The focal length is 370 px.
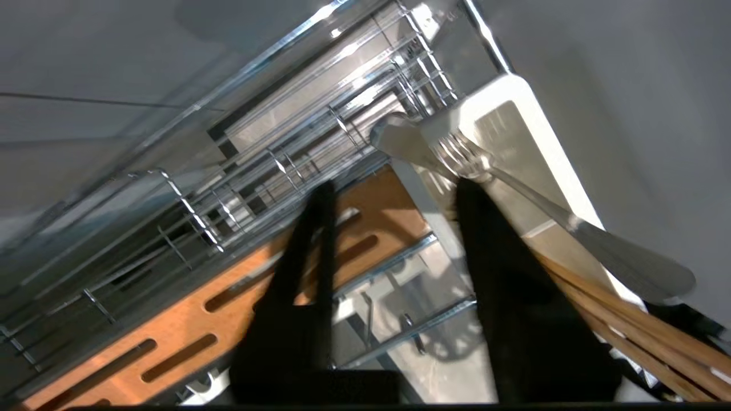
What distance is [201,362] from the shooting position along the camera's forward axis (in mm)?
247

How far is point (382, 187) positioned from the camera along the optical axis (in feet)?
0.670

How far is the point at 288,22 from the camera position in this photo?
42.5 cm

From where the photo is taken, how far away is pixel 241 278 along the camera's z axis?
22.9cm

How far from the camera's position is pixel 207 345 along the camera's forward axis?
24.5 cm

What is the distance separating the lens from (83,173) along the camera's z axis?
36.7 cm

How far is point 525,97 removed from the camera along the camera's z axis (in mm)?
178
